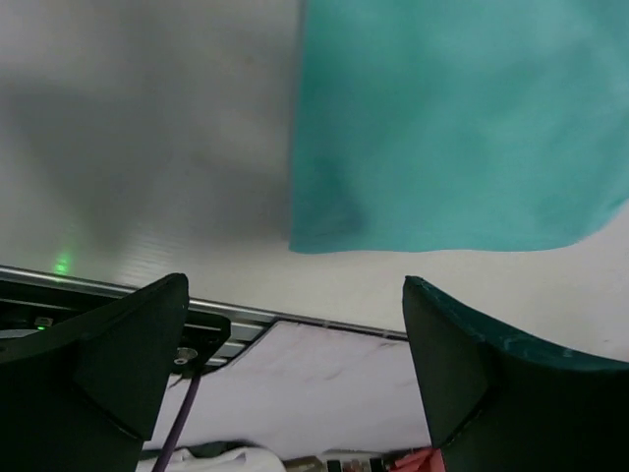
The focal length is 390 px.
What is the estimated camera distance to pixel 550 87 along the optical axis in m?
0.14

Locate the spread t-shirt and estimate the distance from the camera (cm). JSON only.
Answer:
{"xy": [452, 118], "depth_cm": 14.1}

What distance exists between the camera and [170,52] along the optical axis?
0.11 m

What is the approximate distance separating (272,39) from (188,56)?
0.03m

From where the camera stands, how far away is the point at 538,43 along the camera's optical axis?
122mm

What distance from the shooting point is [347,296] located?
0.24m

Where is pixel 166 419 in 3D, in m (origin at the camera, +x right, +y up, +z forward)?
(-0.140, -0.179, 0.382)

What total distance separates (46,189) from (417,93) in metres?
0.14

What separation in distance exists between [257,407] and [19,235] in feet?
0.98

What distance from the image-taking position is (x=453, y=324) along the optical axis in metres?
0.10

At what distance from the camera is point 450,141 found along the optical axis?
149 mm

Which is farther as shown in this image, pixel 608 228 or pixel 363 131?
pixel 608 228

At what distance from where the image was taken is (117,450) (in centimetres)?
9.7

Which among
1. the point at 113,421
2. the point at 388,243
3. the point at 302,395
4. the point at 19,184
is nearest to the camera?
the point at 113,421

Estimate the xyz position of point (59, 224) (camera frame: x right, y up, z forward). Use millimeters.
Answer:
(-103, 6, 159)

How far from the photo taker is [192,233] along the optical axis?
17.4 cm

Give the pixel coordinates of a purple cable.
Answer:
(178, 424)

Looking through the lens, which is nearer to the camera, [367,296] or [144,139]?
[144,139]
